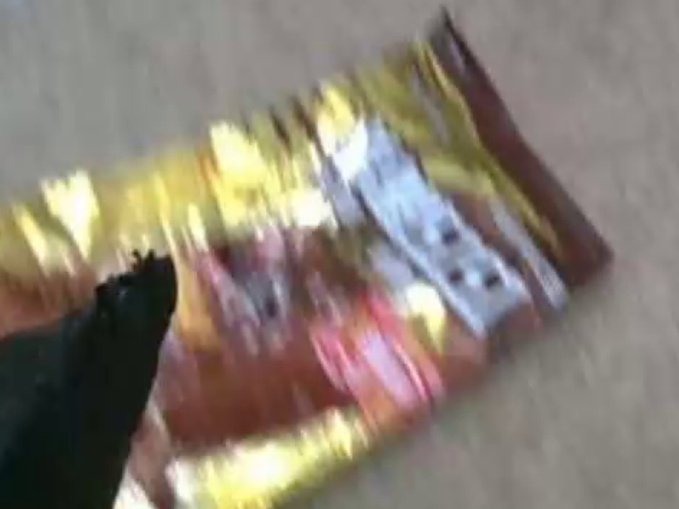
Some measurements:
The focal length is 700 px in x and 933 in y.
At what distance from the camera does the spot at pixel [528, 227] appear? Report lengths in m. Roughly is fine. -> Approx. 0.21 m
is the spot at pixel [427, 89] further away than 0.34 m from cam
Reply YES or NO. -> NO
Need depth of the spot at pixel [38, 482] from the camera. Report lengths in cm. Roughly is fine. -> Approx. 8 cm
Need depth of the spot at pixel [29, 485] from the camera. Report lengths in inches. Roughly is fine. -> Approx. 3 in
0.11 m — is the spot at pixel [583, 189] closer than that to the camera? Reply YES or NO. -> NO
